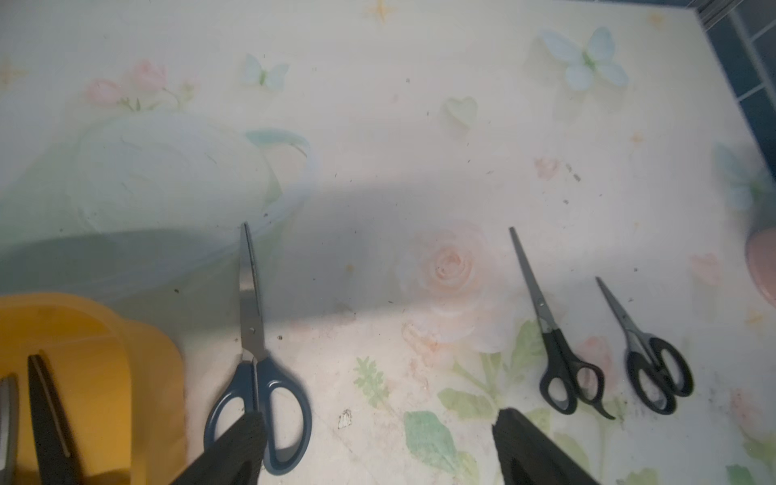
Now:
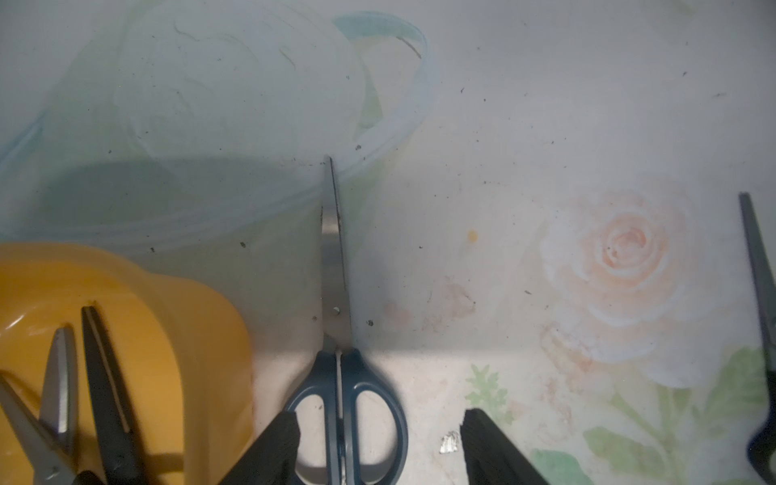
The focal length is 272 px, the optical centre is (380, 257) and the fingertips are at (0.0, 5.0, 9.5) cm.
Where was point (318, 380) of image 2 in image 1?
[239, 385]
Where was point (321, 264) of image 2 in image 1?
[240, 299]
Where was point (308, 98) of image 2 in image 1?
[227, 184]
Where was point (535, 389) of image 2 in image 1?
[402, 369]
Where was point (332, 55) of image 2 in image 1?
[244, 156]
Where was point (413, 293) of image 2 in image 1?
[310, 311]
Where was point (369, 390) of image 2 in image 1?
[279, 387]
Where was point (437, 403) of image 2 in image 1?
[333, 390]
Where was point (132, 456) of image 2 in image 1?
[72, 478]
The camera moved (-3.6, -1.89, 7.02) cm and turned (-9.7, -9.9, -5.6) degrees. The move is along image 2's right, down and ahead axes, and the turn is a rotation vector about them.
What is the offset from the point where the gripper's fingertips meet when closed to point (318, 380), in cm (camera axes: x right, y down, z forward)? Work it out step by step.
In image 1: (239, 385)
Lens distortion: small
Corrected for the turn = (239, 385) rotated by (9.7, 9.9, 5.6) degrees = (292, 316)
Disparity in y = 316 - 380 = -64 px
Pixels from centre = 316 - 257 = 59 px
Depth = (focal length * move down - pixels from centre * move ahead) / disparity = (272 * (-1.89) - 59 * 7.02) / (-64) = (-514.08 - 414.18) / (-64) = -928.26 / (-64) = 14.5 cm
Right of the camera ~ -3.3 cm
Down from the camera ~ 6.1 cm
Offset = (right, down, depth) - fingertips = (-3.3, 6.1, 14.5) - (0.0, 5.0, 9.5) = (-3.3, 1.1, 5.0) cm
If I closed now, would that point be between the fingertips? no
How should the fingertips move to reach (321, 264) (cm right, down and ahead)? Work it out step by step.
In image 1: (240, 299)
Lens distortion: small
Corrected for the turn = (240, 299) rotated by (9.7, 9.9, 5.6) degrees = (295, 241)
Disparity in x = 295 - 321 = -26 px
Pixels from centre = 295 - 380 = -85 px
Depth = (focal length * move right - pixels from centre * move ahead) / disparity = (272 * (-3.6) - (-85) * 7.02) / (-26) = (-979.2 - (-596.7)) / (-26) = -382.5 / (-26) = 14.7 cm
Right of the camera = (x - centre x) * depth / focal length = (321 - 380) * 14.7 / 272 = -3.2 cm
Down from the camera = (y - centre y) * depth / focal length = (264 - 257) * 14.7 / 272 = 0.4 cm
Offset = (right, down, depth) - fingertips = (-3.2, 0.4, 14.7) - (0.0, 5.0, 9.5) = (-3.2, -4.6, 5.2) cm
If I closed now, would that point be between the fingertips? no
